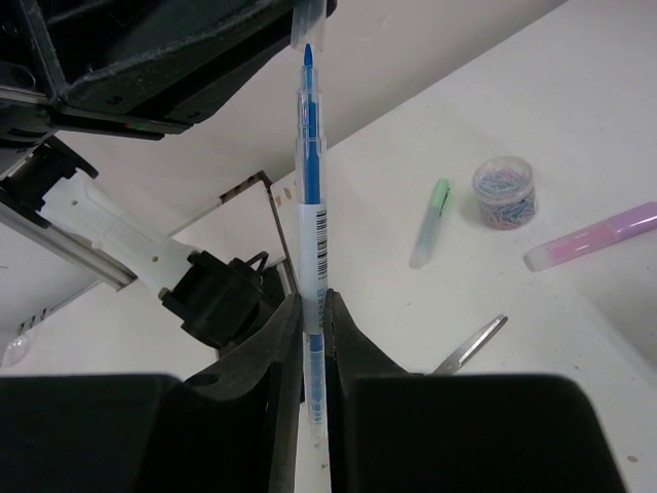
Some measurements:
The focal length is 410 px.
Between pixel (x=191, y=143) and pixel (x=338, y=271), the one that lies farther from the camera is pixel (x=191, y=143).
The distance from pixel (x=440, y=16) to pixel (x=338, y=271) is 417mm.
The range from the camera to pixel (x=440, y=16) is 601mm.
